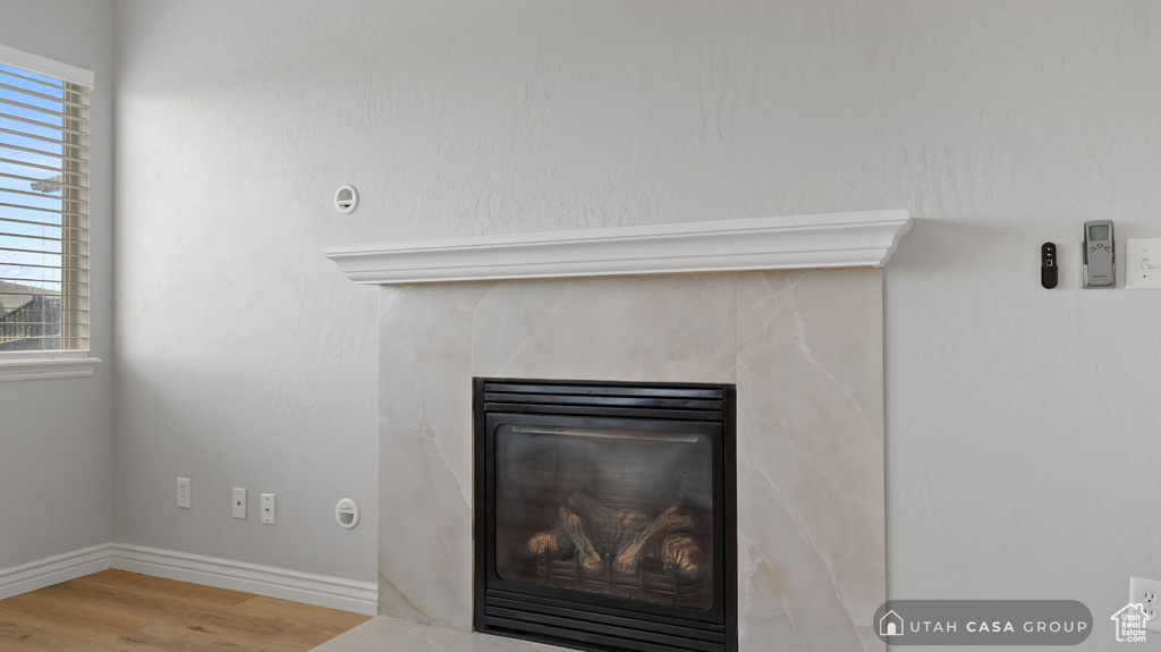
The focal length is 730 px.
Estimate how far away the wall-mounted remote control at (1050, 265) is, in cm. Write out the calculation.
Edge pixels: (1049, 241), (1049, 289)
Physical size across the line of sight ~ 11.1 cm
Size in pixels = 289 - 241 = 48 px
Depth = focal length * physical size / size in pixels = 730 * 11.1 / 48 = 168.8 cm
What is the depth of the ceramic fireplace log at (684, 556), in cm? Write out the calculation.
Edge pixels: (682, 534), (682, 583)
Physical size across the line of sight ~ 13.4 cm
Size in pixels = 583 - 534 = 49 px
Depth = focal length * physical size / size in pixels = 730 * 13.4 / 49 = 199.6 cm
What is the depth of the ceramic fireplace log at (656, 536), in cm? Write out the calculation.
Edge pixels: (619, 570), (687, 513)
Physical size across the line of sight ~ 24.7 cm
Size in pixels = sqrt((687 - 619)**2 + (570 - 513)**2) = 89 px
Depth = focal length * physical size / size in pixels = 730 * 24.7 / 89 = 202.6 cm
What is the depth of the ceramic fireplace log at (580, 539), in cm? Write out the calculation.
Edge pixels: (562, 504), (595, 574)
Physical size across the line of sight ~ 22.3 cm
Size in pixels = sqrt((595 - 562)**2 + (574 - 504)**2) = 77 px
Depth = focal length * physical size / size in pixels = 730 * 22.3 / 77 = 211.4 cm
